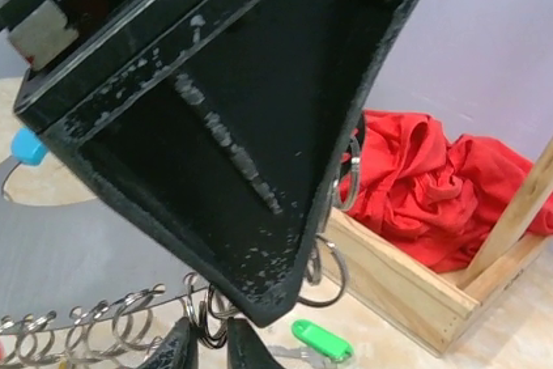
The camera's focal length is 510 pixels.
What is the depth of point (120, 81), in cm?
7.7
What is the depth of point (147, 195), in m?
0.099
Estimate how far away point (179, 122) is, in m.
0.093
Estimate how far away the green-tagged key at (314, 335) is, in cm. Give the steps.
Physical size ≈ 4.7 cm
Edge pixels: (295, 323), (350, 357)
Apparent size = √((350 - 295)² + (357 - 323)²) = 65 px
Depth = focal length · physical size / apparent size = 510 · 4.7 / 65 = 36.9 cm
